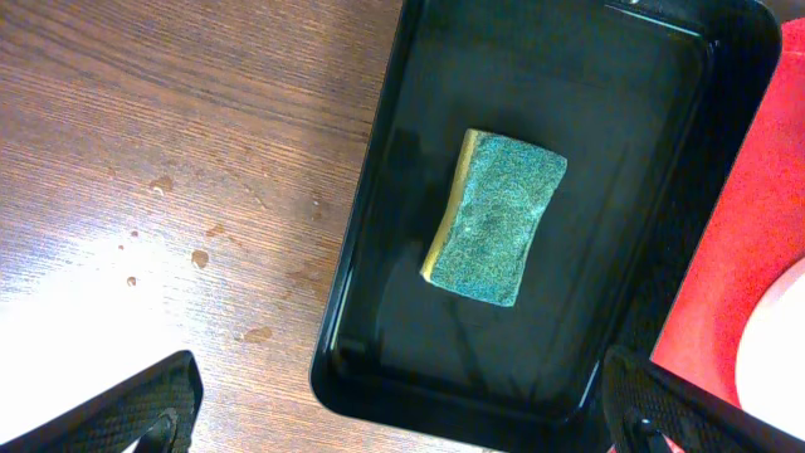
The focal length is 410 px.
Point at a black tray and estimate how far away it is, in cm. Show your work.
Position in the image: (621, 83)
Opposite edges: (365, 161), (695, 245)
Size in the image = √((695 − 365)² + (245 − 161)²) = 341 px
Physical size ≈ 19.5 cm
Depth = focal length × physical size ÷ size in the image = 410 × 19.5 ÷ 341 = 23.4 cm
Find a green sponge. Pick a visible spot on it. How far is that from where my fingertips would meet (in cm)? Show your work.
Where the fingertips would meet: pixel (400, 371), depth ≈ 9.5 cm
Green sponge: pixel (510, 171), depth ≈ 22.9 cm
Ahead = object depth − fingertip depth = 22.9 − 9.5 = 13.4 cm
Right of the fingertips ≈ 6.0 cm
Down from the fingertips ≈ -6.5 cm
Distance = √(ahead² + right² + down²) = √(13.4² + 6.0² + (-6.5)²) = 16.1 cm
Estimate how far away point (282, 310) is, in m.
0.270
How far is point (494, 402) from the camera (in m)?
0.283
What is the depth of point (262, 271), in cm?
26.4
